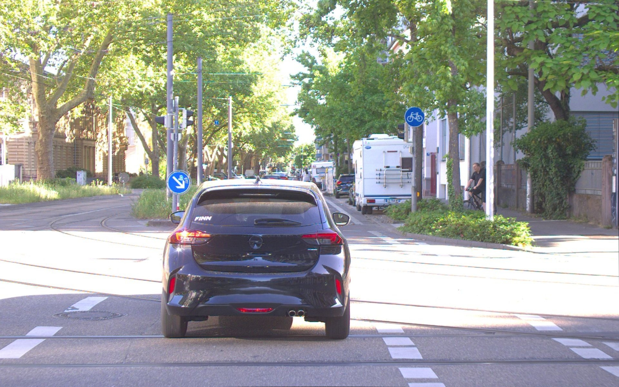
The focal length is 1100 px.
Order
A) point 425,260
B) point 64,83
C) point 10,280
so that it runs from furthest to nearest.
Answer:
point 64,83
point 425,260
point 10,280

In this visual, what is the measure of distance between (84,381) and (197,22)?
5423cm

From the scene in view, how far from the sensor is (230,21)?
61.1 m

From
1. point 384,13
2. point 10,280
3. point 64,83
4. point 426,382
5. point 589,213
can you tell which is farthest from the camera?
point 64,83

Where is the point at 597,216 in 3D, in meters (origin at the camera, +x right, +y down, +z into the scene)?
(8.14, 0.76, 31.00)

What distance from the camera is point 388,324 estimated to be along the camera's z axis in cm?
1121

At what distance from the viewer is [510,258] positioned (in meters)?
19.9

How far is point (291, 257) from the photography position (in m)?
9.09

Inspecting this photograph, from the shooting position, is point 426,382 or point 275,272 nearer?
point 426,382

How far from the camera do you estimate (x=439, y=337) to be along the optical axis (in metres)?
10.3

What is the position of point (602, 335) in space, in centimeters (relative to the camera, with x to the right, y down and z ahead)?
(282, 138, 1056)

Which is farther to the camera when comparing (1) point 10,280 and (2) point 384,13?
(2) point 384,13

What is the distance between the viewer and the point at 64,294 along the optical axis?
1363cm

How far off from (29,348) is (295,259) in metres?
2.49

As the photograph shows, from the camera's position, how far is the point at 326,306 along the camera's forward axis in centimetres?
909

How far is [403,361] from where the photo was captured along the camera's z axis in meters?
9.03

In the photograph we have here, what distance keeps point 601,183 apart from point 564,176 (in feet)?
6.31

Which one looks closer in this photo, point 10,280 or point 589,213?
point 10,280

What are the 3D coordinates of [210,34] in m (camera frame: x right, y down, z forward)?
(-5.26, -8.30, 59.62)

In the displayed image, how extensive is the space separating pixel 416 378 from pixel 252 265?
1.68m

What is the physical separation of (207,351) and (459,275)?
754cm

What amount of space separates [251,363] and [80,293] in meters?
5.37

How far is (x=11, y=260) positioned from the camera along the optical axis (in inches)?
723
